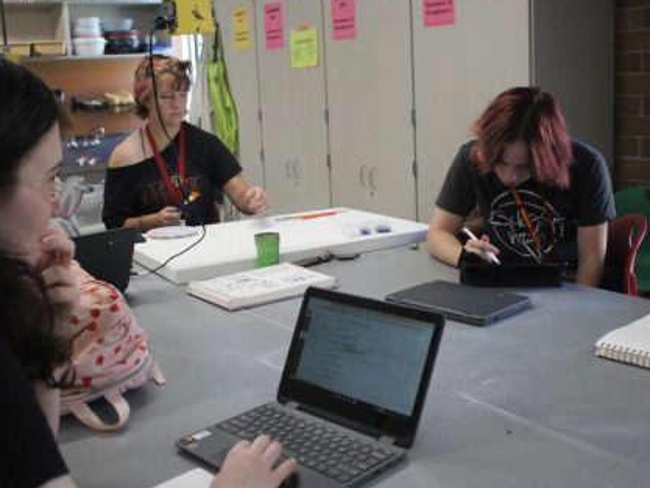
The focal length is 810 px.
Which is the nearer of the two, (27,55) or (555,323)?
(555,323)

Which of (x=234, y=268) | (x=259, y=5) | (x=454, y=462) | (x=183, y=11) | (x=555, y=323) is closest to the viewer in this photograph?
(x=454, y=462)

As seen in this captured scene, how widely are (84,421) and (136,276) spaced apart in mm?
992

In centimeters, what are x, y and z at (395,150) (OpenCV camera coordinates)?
(33, -44, 380)

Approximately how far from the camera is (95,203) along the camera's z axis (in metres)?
5.01

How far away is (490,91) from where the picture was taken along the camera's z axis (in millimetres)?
3247

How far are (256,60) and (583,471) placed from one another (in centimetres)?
395

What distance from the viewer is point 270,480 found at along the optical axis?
1043 mm

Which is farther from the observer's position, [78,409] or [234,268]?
[234,268]

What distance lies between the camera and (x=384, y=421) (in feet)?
3.94

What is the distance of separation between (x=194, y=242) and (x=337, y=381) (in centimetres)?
135

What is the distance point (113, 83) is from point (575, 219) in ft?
14.4

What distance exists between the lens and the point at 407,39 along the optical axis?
3.62m

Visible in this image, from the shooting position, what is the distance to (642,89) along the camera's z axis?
3336 millimetres

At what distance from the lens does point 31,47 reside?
5285 mm

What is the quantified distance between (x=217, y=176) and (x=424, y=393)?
2097 millimetres

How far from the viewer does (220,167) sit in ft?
10.3

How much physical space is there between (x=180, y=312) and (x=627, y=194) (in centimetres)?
215

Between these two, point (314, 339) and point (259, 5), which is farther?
point (259, 5)

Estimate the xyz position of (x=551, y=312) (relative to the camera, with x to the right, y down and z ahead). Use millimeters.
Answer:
(499, 152, 1784)

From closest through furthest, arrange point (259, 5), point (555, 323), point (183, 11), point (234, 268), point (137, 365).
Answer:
1. point (137, 365)
2. point (555, 323)
3. point (234, 268)
4. point (183, 11)
5. point (259, 5)

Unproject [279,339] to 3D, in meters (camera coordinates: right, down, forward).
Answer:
(-0.09, 0.20, 1.71)

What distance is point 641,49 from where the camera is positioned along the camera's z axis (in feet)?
10.9
